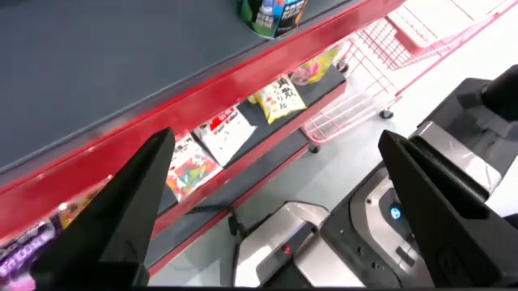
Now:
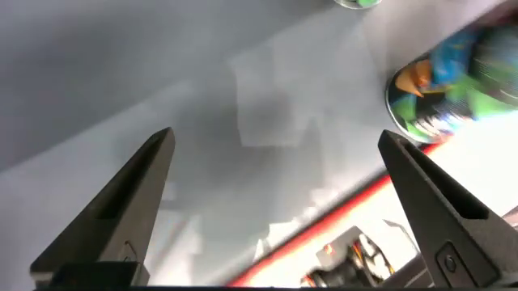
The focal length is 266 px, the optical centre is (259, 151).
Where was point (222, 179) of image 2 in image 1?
[139, 40]
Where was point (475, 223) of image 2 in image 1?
on the gripper
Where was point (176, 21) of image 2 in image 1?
out of view
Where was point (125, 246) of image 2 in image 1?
on the gripper
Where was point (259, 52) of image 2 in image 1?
out of view
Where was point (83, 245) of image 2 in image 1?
on the gripper
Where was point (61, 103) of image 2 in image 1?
out of view
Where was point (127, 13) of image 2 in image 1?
out of view
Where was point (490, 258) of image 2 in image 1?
on the gripper
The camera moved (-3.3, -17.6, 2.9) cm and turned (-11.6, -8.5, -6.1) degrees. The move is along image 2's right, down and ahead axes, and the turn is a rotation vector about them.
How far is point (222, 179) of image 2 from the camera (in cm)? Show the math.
In image 1: (139, 40)
Lens distortion: small
Corrected for the turn = (139, 40) rotated by (11.6, 8.5, 6.1) degrees = (189, -33)
Disparity in y = -33 - 179 = -212 px
Pixels from centre = -33 - 151 = -184 px
Depth = (focal length · move down - pixels from centre · move ahead) / disparity = (266 · (-17.6) - (-184) · 2.9) / (-212) = (-4681.6 - (-533.6)) / (-212) = -4148 / (-212) = 19.6 cm
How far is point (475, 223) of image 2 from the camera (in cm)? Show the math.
In image 1: it moves with the camera, so can't triangulate
Depth by eye ≈ 7.6 cm
